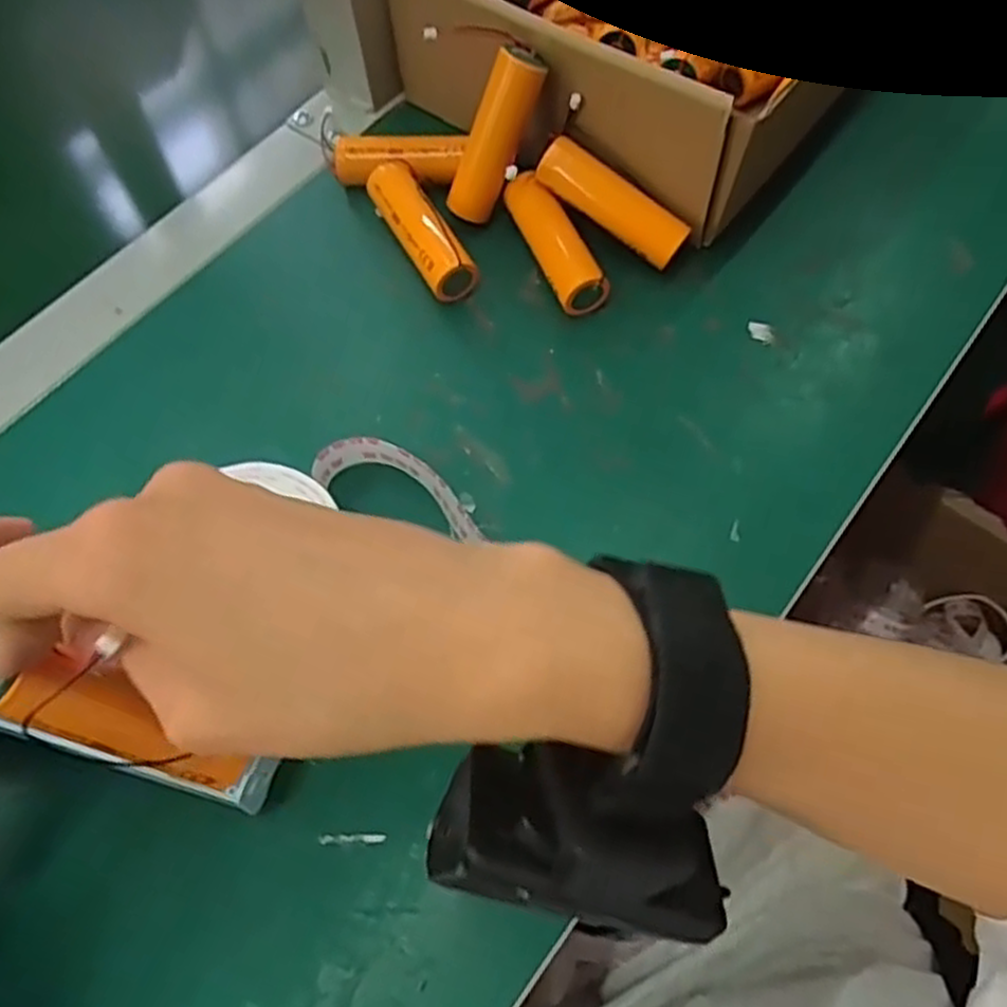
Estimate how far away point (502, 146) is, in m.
0.343
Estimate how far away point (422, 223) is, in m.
0.352
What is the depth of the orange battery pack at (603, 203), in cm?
35.1
